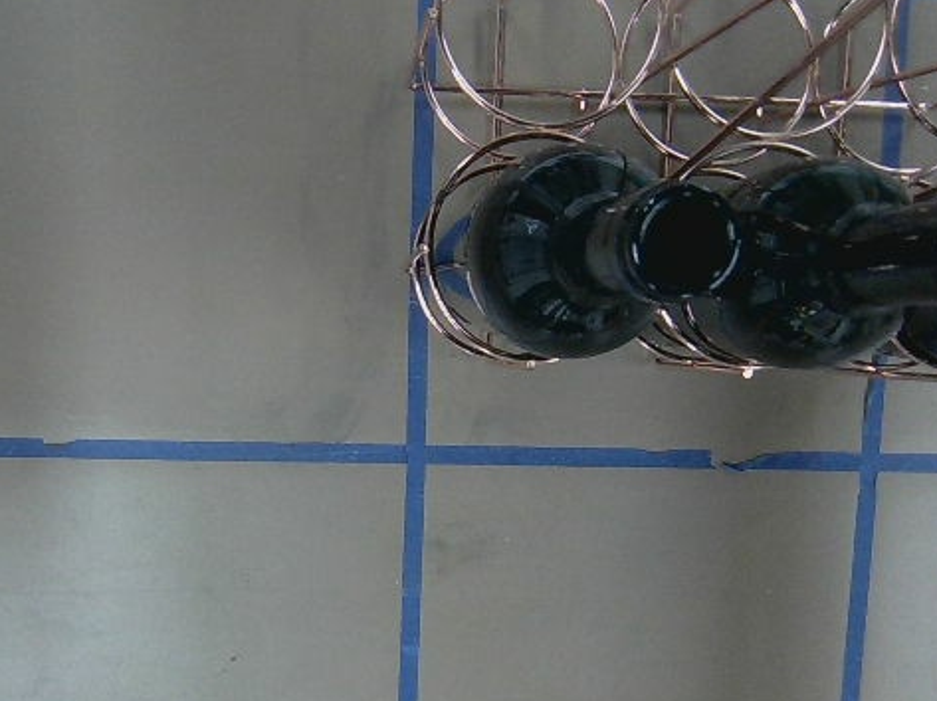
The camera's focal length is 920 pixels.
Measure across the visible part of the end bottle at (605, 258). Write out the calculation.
True span ≈ 6.7 cm
Endpoints: (541, 153), (647, 325)
Span in the image = √((647 - 541)² + (325 - 153)²) = 202 px
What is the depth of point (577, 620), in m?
0.482
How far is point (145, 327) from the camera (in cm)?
46.1
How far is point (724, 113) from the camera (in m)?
0.455
